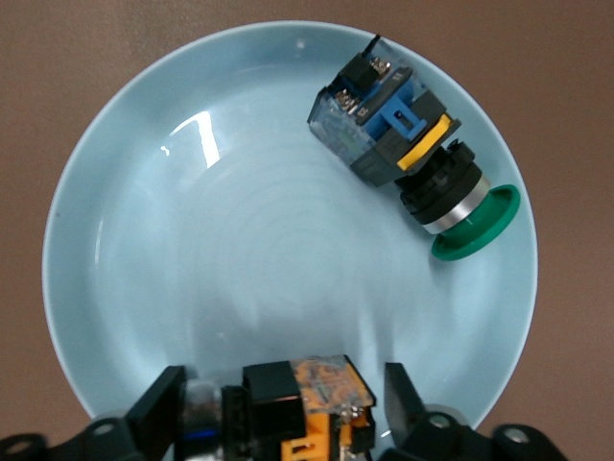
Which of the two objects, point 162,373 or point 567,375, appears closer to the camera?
point 162,373

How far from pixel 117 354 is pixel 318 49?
0.143m

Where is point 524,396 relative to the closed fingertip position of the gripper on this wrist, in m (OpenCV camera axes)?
(0.110, 0.013, 0.007)

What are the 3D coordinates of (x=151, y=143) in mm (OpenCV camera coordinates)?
(-63, -36, 146)

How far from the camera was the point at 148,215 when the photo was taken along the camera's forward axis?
5.87 inches

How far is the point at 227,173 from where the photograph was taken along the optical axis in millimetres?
152

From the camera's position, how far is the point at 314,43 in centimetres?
14.0

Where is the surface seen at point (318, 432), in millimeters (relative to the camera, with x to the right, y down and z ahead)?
(3, 64, 121)

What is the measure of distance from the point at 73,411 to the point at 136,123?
0.121 metres

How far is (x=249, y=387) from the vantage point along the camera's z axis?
12.8cm

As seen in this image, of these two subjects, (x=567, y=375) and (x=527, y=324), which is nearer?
(x=527, y=324)

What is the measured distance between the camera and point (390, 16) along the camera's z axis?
159 millimetres

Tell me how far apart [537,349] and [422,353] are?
0.185ft

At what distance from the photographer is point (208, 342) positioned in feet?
0.504

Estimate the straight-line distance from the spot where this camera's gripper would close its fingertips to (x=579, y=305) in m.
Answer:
0.139

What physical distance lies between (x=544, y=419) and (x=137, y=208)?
8.05 inches

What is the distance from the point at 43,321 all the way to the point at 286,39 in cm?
14.8

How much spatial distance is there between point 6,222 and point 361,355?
0.510 ft

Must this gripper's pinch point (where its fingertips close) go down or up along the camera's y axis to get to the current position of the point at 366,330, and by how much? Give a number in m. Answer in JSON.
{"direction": "up", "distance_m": 0.021}

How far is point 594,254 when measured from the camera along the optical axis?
17.1 cm

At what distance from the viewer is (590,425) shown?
0.174 metres

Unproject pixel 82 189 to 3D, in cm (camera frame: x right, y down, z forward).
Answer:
(-8.3, -1.6, 13.5)

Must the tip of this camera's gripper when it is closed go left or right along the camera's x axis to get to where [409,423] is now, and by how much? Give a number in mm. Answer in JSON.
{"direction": "right", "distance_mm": 41}

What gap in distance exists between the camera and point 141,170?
0.147m

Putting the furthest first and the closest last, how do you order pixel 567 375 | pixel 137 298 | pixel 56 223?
1. pixel 567 375
2. pixel 137 298
3. pixel 56 223

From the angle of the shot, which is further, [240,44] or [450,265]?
[450,265]

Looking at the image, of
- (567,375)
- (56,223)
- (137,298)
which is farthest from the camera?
(567,375)
